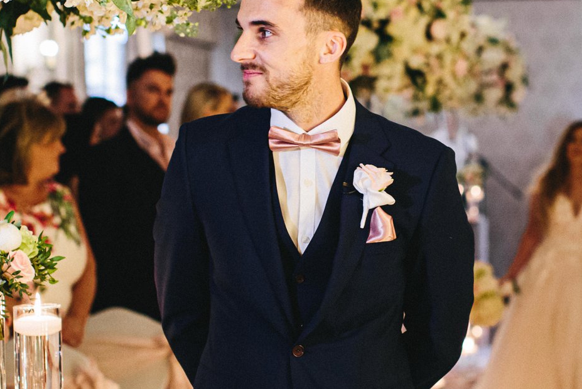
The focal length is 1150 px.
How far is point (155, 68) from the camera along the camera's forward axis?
15.6 ft

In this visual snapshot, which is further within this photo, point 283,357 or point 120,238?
point 120,238

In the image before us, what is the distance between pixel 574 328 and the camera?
5751 mm

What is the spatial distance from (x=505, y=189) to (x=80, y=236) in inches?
346

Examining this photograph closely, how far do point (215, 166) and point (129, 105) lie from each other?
2638 mm

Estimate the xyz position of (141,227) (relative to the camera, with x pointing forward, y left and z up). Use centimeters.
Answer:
(434, 55, -12)

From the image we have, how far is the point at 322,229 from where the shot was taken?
6.98 feet

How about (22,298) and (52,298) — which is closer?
(22,298)

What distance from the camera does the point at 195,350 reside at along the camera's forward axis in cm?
236

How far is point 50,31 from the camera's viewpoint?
305 inches

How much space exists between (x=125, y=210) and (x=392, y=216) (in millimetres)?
2344

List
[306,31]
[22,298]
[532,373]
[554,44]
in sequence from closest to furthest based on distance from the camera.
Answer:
[306,31] < [22,298] < [532,373] < [554,44]

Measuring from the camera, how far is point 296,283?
214cm

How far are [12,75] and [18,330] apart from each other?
9.33ft

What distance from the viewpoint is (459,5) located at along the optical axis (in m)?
4.75

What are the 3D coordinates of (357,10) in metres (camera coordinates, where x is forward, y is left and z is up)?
(2.20, -0.13, 0.35)

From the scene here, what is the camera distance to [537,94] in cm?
1203

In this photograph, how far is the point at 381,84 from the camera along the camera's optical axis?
4.57m

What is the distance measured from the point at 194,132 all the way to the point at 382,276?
46 cm

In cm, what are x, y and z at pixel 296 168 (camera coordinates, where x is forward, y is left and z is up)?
(220, -1, 5)

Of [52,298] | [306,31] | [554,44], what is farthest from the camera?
[554,44]

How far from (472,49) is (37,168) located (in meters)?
2.98
